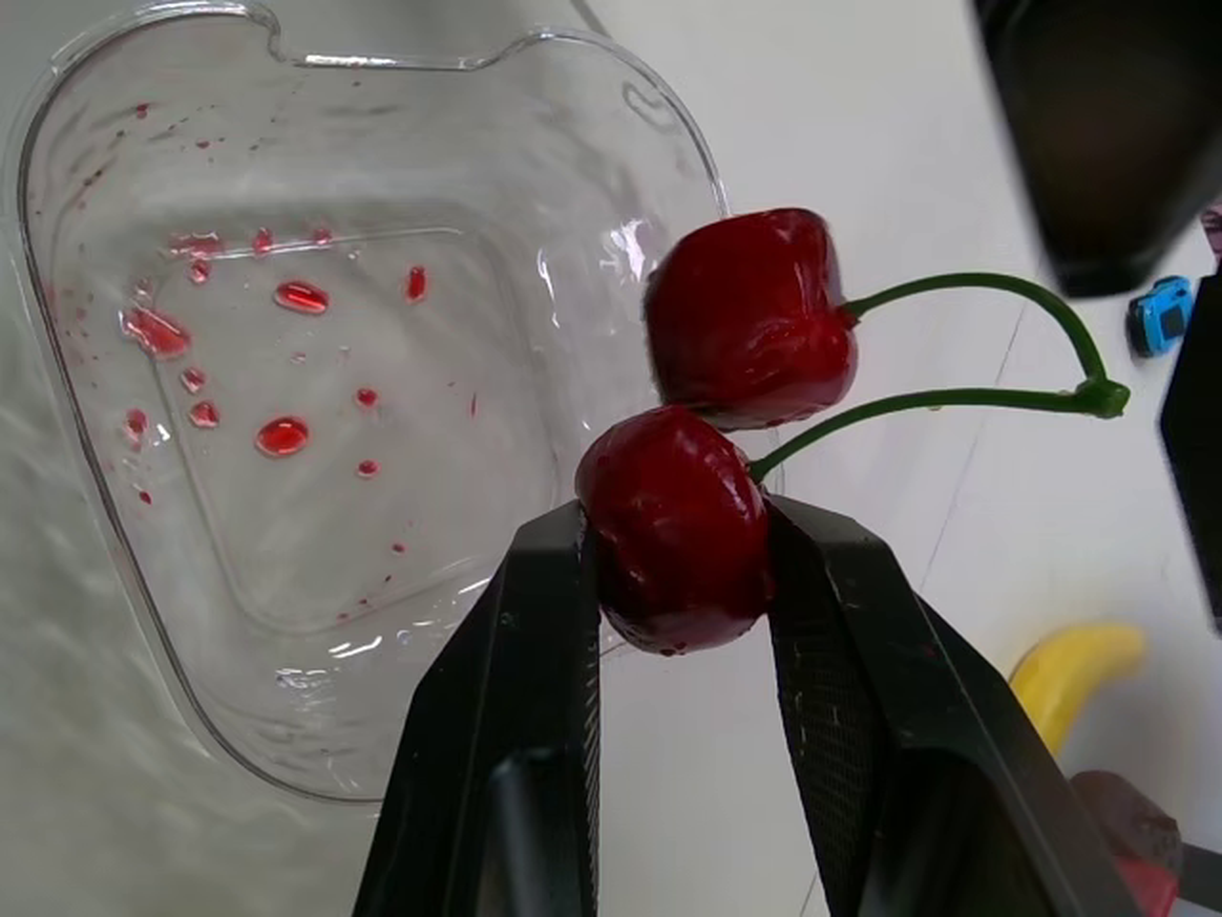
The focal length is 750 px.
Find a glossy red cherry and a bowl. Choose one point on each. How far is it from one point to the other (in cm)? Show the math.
Glossy red cherry: at (753, 344), depth ≈ 9.6 cm
Bowl: at (333, 287), depth ≈ 20.2 cm
Offset across the image ≈ 9.8 cm
Depth offset = 20.2 - 9.6 = 10.6 cm
Distance = √(offset across the image² + depth offset²) = √(9.8² + 10.6²) = 14.4 cm
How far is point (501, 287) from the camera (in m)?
0.231
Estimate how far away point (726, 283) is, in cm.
9.8
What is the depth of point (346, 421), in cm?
20.2
